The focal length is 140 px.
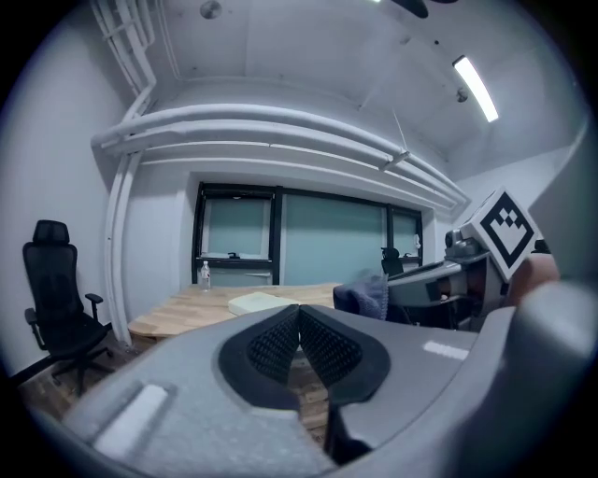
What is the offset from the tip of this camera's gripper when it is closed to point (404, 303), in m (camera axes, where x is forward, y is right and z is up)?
(0.010, 0.103, -0.018)

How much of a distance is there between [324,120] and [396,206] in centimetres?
188.1

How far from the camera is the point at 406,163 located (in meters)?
1.37

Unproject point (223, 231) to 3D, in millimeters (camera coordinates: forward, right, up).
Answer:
(1523, -868, 65)

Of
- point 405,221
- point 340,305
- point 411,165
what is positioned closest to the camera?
point 340,305

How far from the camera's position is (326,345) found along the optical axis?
7.2 cm

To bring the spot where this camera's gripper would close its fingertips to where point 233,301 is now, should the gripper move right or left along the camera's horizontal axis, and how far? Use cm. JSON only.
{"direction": "left", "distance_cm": 36.4}

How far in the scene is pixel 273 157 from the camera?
1.33 m

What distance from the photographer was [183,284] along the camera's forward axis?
113.1cm

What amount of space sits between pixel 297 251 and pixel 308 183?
0.81m

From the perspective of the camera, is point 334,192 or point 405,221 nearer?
point 334,192

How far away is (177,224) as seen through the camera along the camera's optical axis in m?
1.09

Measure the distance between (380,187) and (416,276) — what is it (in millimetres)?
1930

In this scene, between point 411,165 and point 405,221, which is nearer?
point 411,165

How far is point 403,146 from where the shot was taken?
182.6cm

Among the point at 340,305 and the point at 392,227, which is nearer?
the point at 340,305

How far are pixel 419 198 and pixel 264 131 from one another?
7.993 feet

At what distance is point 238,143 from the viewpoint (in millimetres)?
1135

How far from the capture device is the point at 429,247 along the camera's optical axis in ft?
6.63

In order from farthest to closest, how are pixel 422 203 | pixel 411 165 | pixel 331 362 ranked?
pixel 422 203
pixel 411 165
pixel 331 362

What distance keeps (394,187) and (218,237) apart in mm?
2406

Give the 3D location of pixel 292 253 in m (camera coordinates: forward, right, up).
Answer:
(1.684, -0.069, -0.203)

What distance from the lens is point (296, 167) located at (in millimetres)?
1398

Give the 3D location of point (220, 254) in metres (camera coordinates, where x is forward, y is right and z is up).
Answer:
(1.500, -0.895, -0.205)

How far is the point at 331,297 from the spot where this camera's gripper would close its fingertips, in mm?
980

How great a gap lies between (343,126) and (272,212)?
1.12 metres

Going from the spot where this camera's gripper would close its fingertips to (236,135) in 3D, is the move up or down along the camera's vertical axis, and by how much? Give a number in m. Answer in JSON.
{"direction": "up", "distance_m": 0.907}
